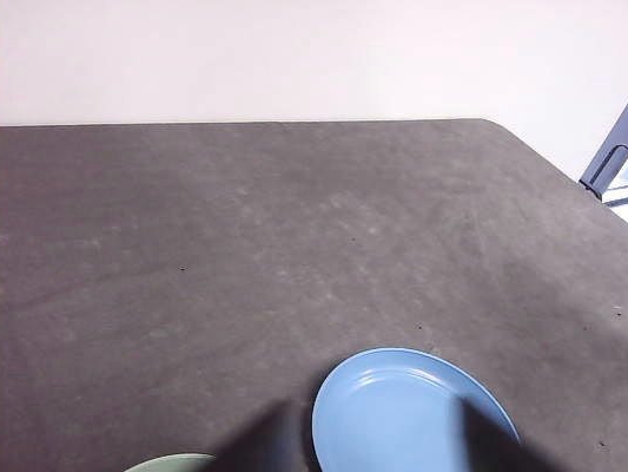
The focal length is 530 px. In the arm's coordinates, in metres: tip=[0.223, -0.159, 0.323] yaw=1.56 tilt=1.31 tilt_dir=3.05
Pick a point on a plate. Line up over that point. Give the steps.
Plate: pixel (396, 453)
Where the gripper would land: below the picture
Gap right in the picture ≈ 0.101 m
Gap up in the picture ≈ 0.210 m
Picture right, in the arm's axes = (cos(yaw), sin(yaw)) = (cos(1.56), sin(1.56)) = (0.011, 1.000)
Picture up, in the arm's axes = (-sin(yaw), cos(yaw)) = (-1.000, 0.011)
Move = gap right × picture right + gap up × picture up = 0.101 × (0.011, 1.000) + 0.210 × (-1.000, 0.011) = (-0.209, 0.103) m
New position = tip + move = (0.223, -0.159) + (-0.209, 0.103) = (0.014, -0.056) m
Distance to move = √((-0.209)² + 0.103²) = 0.233 m
Lined up to begin with (within 0.02 m)? 0.233 ≥ 0.02, so no
